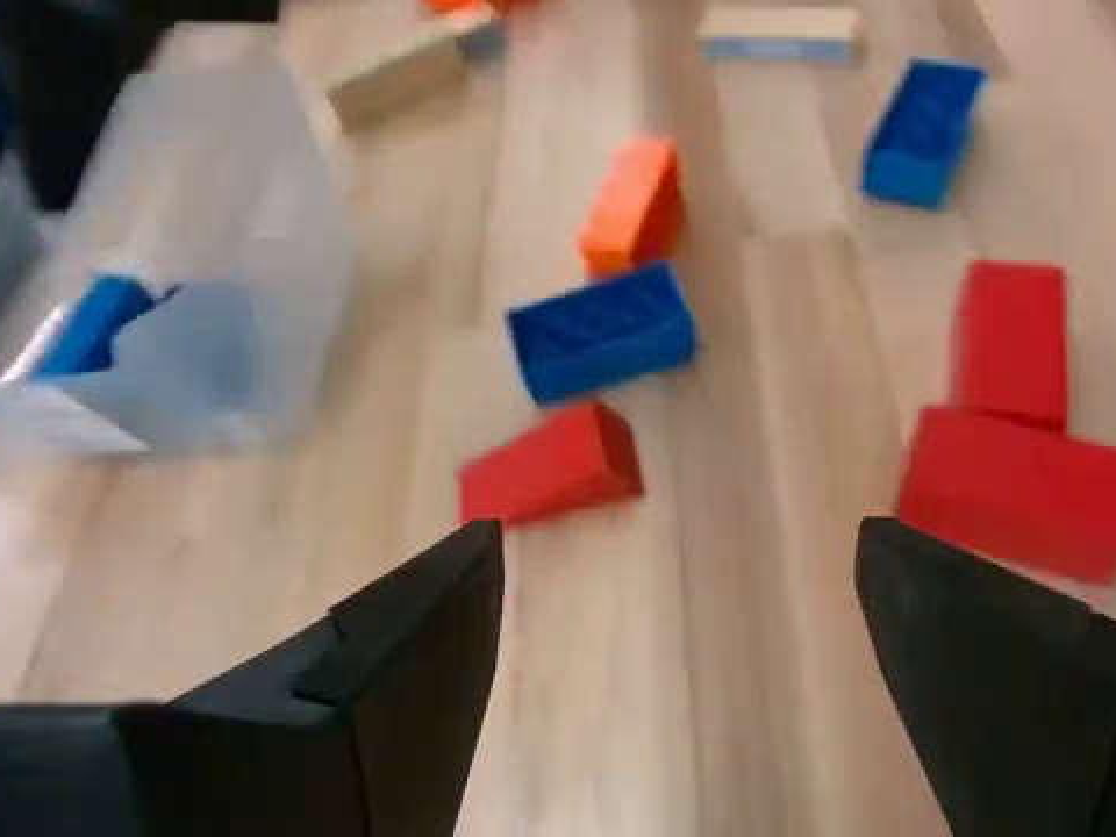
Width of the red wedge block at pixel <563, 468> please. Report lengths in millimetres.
I'd estimate 30 millimetres.
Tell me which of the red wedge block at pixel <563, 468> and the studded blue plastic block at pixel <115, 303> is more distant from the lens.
I think the studded blue plastic block.
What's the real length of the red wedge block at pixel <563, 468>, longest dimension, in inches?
About 2.5 inches.
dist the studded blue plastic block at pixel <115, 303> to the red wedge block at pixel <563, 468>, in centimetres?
Around 19.8 centimetres.
